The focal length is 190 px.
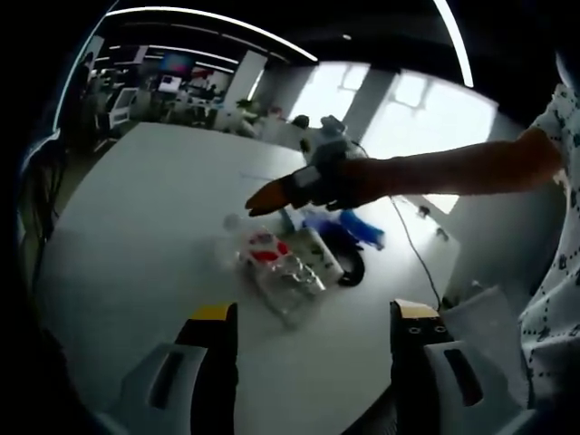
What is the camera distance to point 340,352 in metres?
0.195

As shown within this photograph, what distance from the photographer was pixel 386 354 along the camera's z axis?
0.691 feet

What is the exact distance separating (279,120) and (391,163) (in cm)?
164.2

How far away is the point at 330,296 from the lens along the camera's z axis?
0.905 ft

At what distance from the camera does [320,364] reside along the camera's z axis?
17.3 cm

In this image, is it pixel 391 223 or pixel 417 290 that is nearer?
pixel 417 290

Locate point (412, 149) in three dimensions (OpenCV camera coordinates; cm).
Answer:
(146.1, -103.9, 227.2)

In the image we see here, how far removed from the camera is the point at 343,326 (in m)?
0.235

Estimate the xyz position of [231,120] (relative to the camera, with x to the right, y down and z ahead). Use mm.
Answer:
(-1207, -1613, 2523)

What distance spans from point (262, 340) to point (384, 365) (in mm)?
168

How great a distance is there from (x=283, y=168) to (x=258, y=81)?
5.670 meters

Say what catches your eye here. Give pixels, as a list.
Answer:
- dark coiled cable (352, 262)
- white counter (136, 245)
- clear plastic bottle (273, 262)

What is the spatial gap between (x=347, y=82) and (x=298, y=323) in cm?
400.9

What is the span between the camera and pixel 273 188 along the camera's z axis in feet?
0.778

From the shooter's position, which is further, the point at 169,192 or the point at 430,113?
the point at 430,113

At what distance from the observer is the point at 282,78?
13.997ft

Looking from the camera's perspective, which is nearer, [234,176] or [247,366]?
[247,366]

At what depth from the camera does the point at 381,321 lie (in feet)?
0.883
